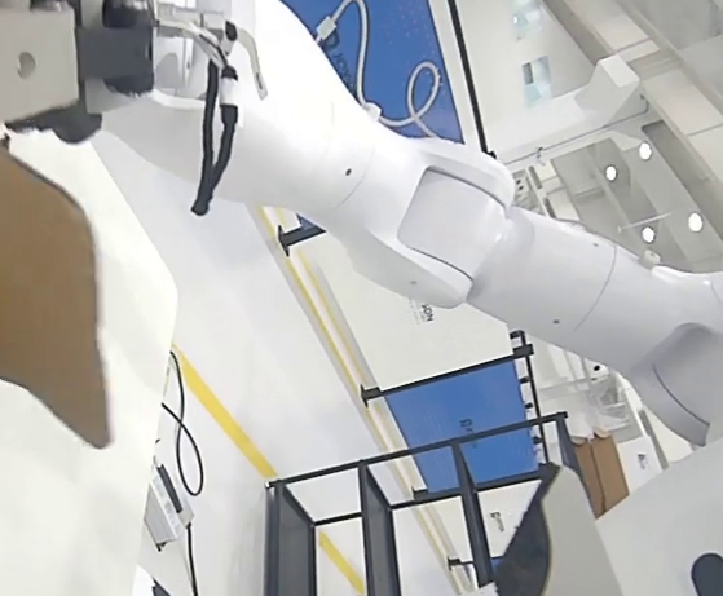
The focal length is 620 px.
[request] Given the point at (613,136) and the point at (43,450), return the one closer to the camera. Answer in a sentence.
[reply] From the camera's viewpoint, the closer of the point at (613,136) and the point at (43,450) is the point at (43,450).
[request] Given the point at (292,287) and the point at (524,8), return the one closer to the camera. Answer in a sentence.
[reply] From the camera's viewpoint, the closer of the point at (292,287) and the point at (524,8) is the point at (292,287).
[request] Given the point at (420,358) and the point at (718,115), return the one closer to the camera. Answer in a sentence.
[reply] From the camera's viewpoint, the closer of the point at (420,358) and the point at (718,115) is the point at (420,358).
